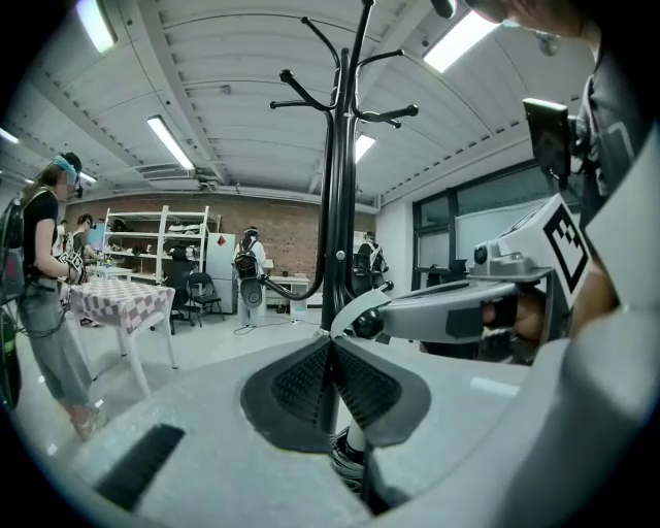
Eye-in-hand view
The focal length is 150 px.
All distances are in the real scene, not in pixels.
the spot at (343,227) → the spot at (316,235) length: 3.55 m
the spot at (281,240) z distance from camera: 3.44 m
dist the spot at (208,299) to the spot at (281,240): 1.91 m
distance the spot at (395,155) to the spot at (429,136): 0.64 m
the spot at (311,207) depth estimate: 3.65 m
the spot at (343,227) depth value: 0.21 m
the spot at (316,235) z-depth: 3.70 m
